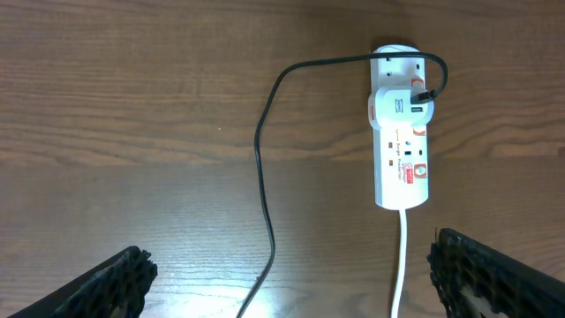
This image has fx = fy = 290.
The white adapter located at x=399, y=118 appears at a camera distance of 0.326 m.
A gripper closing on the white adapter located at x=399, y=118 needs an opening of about 0.066 m.
